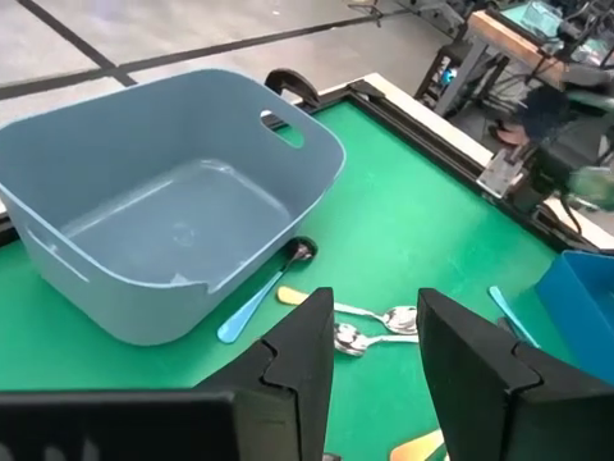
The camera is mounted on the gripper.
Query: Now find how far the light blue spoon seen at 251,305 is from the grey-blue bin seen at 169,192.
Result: 15.8 cm.
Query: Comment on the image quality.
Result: Evenly lit, slightly soft and blurry
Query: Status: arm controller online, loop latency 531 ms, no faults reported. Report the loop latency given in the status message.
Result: 531 ms
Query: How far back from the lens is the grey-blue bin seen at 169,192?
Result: 45.9 cm.
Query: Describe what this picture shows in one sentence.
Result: A black two-fingered gripper is held over a green work surface with scattered spoons, a large grey-blue bin on the left and part of a bright blue bin on the right.
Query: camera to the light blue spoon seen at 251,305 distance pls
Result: 40.0 cm.
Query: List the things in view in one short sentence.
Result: There are black gripper fingers, a grey-blue bin, a bright blue bin, several spoons, a green table and some equipment in the background.
